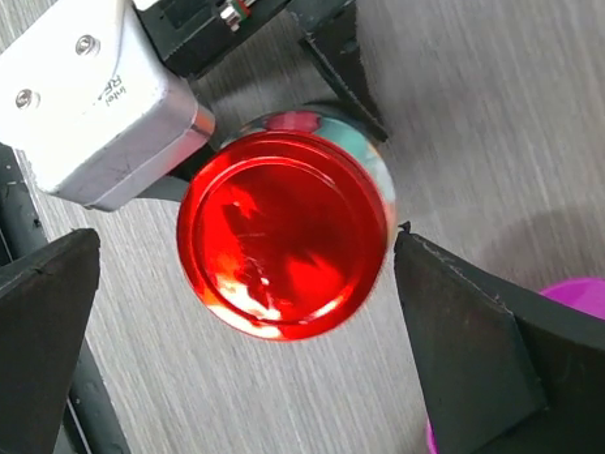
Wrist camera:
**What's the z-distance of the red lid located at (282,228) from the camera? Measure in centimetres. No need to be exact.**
15 cm

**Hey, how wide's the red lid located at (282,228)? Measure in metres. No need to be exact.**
0.06 m

